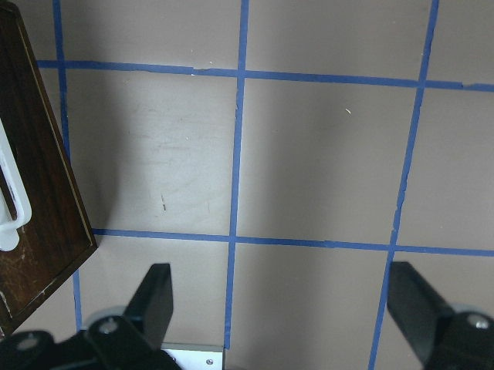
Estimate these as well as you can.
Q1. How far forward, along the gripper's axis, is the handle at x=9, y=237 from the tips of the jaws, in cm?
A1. ~18.8 centimeters

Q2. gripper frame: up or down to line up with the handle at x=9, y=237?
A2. down

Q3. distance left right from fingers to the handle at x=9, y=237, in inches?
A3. left: 10.2 inches

